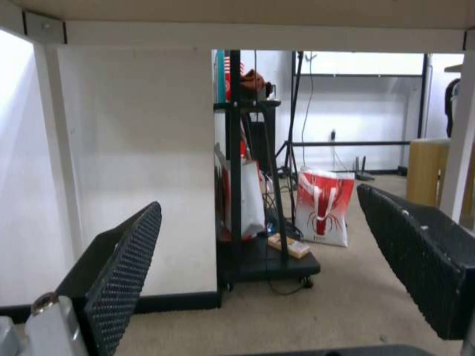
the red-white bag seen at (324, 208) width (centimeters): 26.3
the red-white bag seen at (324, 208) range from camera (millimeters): 1293
